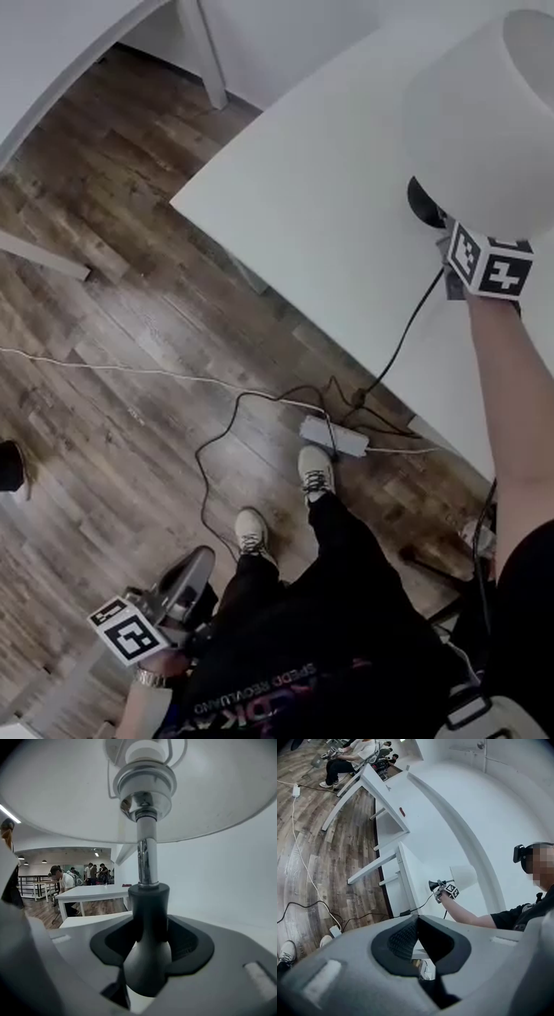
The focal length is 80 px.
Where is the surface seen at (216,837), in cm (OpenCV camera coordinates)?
(30.0, -16.3, 21.2)

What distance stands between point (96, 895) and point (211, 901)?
3.214 feet

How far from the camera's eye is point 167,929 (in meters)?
0.09

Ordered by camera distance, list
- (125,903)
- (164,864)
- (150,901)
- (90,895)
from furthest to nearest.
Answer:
1. (125,903)
2. (90,895)
3. (164,864)
4. (150,901)

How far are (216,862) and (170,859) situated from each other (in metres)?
0.29

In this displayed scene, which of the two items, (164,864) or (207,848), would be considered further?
(164,864)

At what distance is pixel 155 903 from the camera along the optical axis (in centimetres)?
7.1

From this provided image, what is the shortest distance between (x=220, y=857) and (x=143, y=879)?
333mm

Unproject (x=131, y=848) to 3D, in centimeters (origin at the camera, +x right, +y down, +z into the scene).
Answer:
(-14.6, -53.0, 149.1)

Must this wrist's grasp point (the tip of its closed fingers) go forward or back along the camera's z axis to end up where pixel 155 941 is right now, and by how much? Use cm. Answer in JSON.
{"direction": "back", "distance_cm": 3.0}

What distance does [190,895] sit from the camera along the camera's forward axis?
355 mm

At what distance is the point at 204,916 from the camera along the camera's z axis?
269mm

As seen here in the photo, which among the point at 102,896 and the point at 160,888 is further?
the point at 102,896

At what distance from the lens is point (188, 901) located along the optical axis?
1.190 ft

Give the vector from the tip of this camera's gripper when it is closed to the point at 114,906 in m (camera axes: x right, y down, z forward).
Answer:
(-0.719, 0.797, 2.241)

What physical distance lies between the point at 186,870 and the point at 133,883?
102.4 cm

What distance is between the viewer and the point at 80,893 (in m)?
0.89

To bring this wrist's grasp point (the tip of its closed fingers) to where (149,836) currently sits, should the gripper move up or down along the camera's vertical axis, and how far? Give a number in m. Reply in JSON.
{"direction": "up", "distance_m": 0.089}

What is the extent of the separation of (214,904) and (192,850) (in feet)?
0.88

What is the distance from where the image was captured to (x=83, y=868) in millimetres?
3994

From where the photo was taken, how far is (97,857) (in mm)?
4197

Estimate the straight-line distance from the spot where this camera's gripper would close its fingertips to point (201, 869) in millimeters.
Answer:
333

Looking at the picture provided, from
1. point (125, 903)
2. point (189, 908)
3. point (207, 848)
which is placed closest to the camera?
point (207, 848)

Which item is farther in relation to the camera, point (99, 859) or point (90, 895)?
point (99, 859)

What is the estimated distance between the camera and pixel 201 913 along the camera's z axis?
28.1cm

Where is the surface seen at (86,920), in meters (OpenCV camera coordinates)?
(-0.234, 0.186, 0.315)

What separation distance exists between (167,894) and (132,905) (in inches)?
1.40
